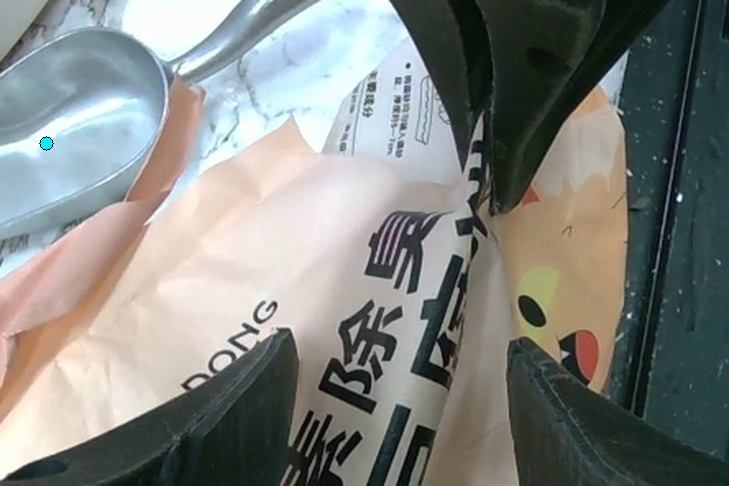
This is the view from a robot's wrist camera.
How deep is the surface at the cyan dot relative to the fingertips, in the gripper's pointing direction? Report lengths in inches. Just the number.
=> 7
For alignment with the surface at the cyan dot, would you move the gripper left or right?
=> left
